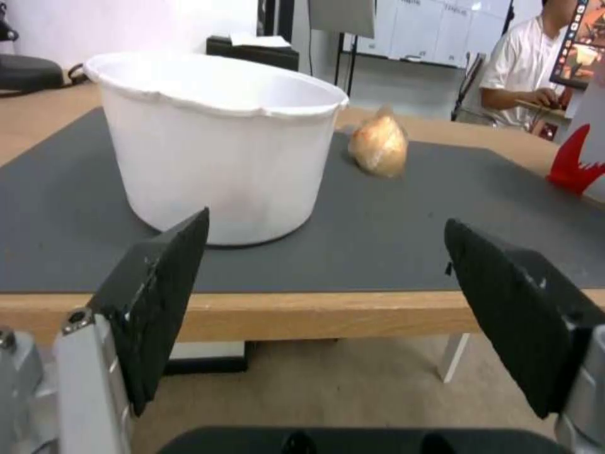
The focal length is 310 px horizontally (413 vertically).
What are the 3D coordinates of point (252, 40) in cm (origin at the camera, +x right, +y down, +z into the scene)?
(-11.0, -31.2, 66.9)

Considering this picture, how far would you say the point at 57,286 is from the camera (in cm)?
21.2

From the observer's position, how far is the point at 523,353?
0.089 metres

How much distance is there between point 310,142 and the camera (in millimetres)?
261

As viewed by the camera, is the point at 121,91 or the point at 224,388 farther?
the point at 224,388

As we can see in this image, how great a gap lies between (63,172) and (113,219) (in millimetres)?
113

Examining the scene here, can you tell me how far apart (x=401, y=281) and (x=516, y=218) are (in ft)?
0.821

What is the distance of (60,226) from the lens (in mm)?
260

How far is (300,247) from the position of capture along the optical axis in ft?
0.949

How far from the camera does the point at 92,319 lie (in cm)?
7.6

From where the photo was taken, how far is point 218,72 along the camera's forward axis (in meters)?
0.391

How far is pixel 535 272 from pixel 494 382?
1.500 meters

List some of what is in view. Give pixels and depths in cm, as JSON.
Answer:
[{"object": "takeout bag", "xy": [576, 166], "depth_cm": 52.7}, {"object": "dark grey mat", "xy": [391, 234], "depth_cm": 33.3}, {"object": "table", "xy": [315, 313], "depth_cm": 24.1}]

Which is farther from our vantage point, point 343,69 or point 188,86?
point 343,69

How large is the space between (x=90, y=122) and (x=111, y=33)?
1.203 ft

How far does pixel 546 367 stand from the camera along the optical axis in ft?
0.266

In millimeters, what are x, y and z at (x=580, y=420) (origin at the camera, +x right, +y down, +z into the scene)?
(67, 35, 74)

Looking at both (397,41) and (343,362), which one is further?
(397,41)
